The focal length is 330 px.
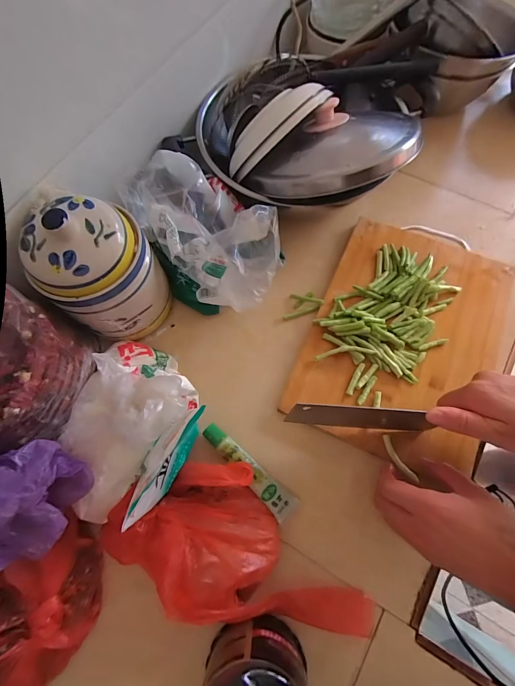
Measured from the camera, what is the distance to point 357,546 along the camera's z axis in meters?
0.380

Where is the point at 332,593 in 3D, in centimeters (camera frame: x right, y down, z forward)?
(8.2, 27.6, 36.3)

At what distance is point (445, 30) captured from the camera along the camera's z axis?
0.504 meters

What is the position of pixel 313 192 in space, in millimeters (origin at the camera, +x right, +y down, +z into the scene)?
(69, -184, 403)

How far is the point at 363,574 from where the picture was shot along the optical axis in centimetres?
37.2

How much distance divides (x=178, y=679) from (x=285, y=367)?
0.356 metres

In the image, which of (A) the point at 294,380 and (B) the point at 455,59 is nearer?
(A) the point at 294,380

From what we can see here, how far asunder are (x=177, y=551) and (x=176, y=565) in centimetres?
1.2

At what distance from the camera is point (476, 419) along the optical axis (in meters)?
0.317

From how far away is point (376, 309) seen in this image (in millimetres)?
456

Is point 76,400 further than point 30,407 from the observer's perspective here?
Yes

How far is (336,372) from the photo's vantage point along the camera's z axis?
44.2 cm

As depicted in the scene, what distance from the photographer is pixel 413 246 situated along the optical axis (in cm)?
50.1

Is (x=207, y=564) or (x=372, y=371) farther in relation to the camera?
(x=372, y=371)

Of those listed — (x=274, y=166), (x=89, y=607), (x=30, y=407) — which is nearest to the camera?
(x=30, y=407)

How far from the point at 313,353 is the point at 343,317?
6.3 centimetres

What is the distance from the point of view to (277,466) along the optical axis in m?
0.405

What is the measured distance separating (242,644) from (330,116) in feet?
1.973

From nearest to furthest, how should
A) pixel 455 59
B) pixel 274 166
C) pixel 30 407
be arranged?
pixel 30 407 → pixel 274 166 → pixel 455 59

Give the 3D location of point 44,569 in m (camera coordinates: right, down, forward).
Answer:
(-0.217, 0.231, 0.337)

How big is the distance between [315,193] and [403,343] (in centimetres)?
22.2

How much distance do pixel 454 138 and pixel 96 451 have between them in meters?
0.755

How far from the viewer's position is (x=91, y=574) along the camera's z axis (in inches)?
14.60
